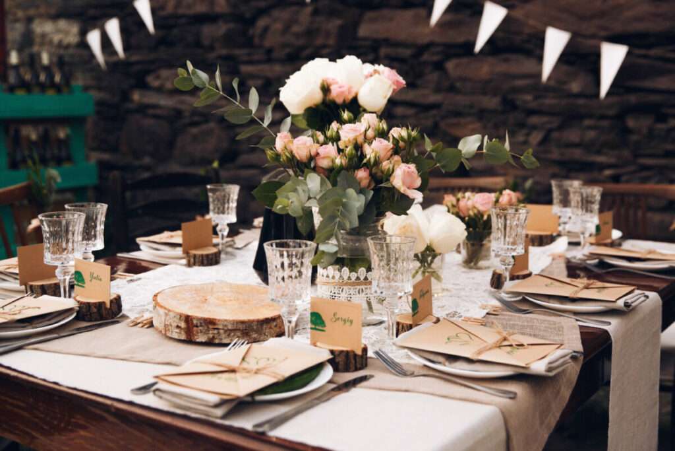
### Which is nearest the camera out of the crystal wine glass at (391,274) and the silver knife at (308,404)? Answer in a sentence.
Between the silver knife at (308,404) and the crystal wine glass at (391,274), the nearer to the camera turns out to be the silver knife.

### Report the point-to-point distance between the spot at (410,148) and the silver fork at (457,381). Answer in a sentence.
Going straight from the spot at (410,148) to the silver fork at (457,381) covers 0.40 meters.

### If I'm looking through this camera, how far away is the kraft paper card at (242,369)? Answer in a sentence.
The distance from the camera to the kraft paper card at (242,369) comes out to 1.29 meters.

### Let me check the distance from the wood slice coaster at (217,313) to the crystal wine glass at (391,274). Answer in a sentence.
The distance from the wood slice coaster at (217,313) to the crystal wine glass at (391,274) is 0.23 meters.

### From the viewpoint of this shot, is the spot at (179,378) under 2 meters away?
yes

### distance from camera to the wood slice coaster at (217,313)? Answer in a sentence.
The z-distance from the camera to the wood slice coaster at (217,313) is 1.50 meters.

